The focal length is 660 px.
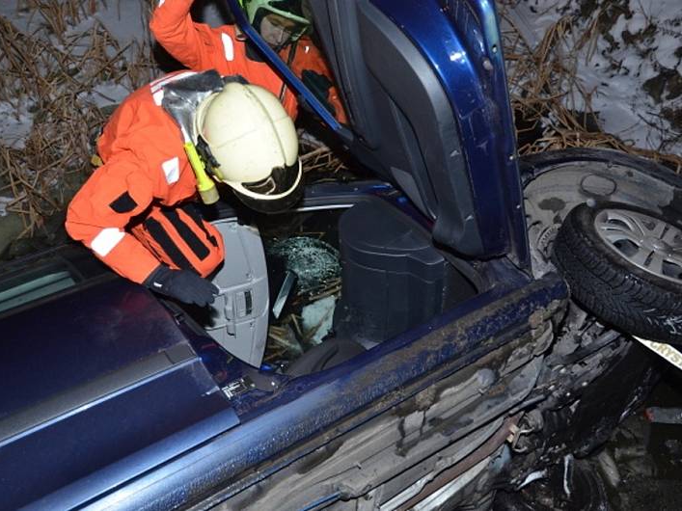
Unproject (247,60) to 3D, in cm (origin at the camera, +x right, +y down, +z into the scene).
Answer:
(-44, -93, 315)

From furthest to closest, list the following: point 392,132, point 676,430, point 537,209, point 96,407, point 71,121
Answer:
1. point 71,121
2. point 676,430
3. point 537,209
4. point 392,132
5. point 96,407

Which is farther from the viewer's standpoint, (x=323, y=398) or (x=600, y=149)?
(x=600, y=149)

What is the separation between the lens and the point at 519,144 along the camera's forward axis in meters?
5.14

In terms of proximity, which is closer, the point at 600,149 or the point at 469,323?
the point at 469,323

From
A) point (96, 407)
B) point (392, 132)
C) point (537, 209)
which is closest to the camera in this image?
point (96, 407)

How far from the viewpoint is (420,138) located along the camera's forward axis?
2089mm

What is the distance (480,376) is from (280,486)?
0.74 meters

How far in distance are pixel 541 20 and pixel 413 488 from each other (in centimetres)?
461

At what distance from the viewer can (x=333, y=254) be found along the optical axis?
322 cm

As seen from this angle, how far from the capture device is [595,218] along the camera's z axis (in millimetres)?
2434

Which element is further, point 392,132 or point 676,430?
point 676,430

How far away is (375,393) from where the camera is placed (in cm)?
196

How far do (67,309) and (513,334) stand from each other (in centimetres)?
146

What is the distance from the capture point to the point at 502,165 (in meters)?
2.02

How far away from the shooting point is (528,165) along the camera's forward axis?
2.85 m

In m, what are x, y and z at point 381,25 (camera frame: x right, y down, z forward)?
(0.12, -0.67, 1.93)

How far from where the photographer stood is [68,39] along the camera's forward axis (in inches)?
202

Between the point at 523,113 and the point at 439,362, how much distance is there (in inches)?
147

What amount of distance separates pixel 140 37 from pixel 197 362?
3.98 metres

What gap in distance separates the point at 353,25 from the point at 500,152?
1.96 ft

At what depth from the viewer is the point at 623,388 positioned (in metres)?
2.75

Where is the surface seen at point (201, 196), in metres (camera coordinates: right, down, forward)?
(-0.54, -0.23, 2.57)
